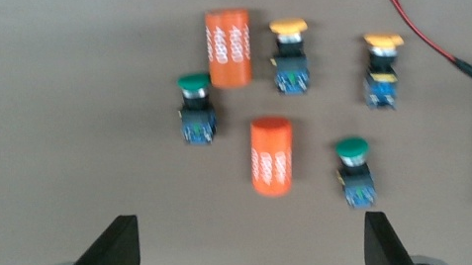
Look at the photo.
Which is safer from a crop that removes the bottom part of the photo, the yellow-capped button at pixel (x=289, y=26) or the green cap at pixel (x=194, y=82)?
The yellow-capped button
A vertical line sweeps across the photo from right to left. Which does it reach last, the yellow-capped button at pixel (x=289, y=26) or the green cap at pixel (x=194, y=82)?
The green cap
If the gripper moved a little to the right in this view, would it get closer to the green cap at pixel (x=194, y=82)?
No
